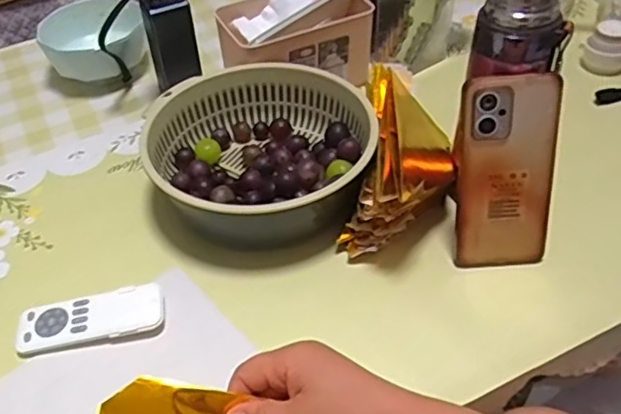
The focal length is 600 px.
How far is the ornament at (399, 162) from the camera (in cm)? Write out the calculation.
Edges: (388, 64), (349, 261)
True size across the line of sight ≈ 18.9 cm
Size in pixels = sqrt((388 - 349)^2 + (261 - 64)^2) = 201 px
Depth = focal length * true size / size in pixels = 600 * 18.9 / 201 = 56.4 cm
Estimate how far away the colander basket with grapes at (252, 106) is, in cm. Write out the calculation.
Edges: (139, 150), (376, 150)
True size across the line of sight ≈ 24.2 cm
Size in pixels = 376 - 139 = 237 px
Depth = focal length * true size / size in pixels = 600 * 24.2 / 237 = 61.3 cm
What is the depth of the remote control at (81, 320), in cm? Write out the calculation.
Edges: (16, 335), (164, 304)
True size across the line of sight ≈ 13.1 cm
Size in pixels = sqrt((164 - 16)^2 + (335 - 304)^2) = 151 px
Depth = focal length * true size / size in pixels = 600 * 13.1 / 151 = 52.1 cm
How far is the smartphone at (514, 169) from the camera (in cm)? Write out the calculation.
Edges: (513, 75), (491, 266)
True size across the line of sight ≈ 15.8 cm
Size in pixels = sqrt((513 - 491)^2 + (266 - 75)^2) = 192 px
Depth = focal length * true size / size in pixels = 600 * 15.8 / 192 = 49.4 cm
